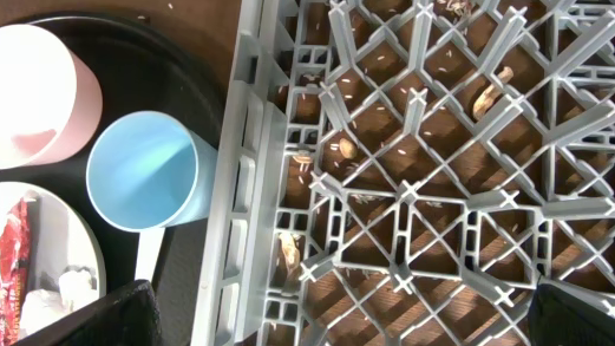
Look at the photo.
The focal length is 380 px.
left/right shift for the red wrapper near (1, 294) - left 0.28 metres
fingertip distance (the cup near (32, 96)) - 0.39 metres
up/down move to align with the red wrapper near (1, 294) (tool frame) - down 0.16 metres
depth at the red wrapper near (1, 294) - 0.31 metres
